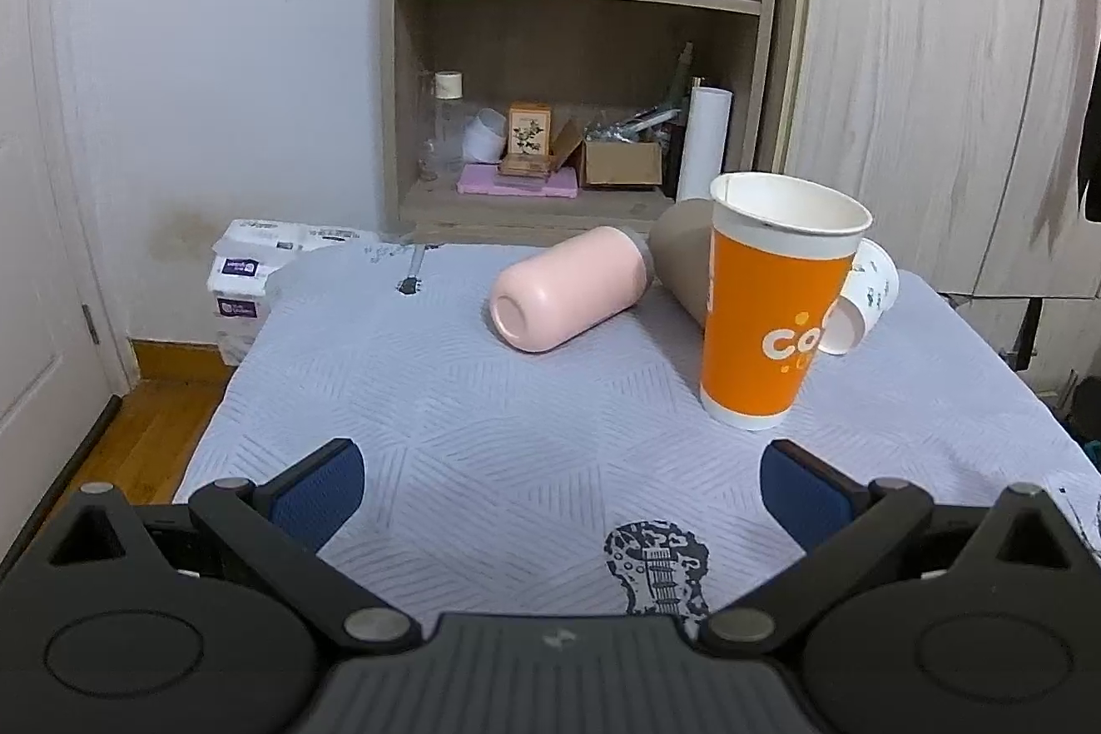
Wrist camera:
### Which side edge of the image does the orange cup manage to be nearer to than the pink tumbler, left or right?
Right.

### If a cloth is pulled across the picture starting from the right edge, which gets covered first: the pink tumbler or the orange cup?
The orange cup.

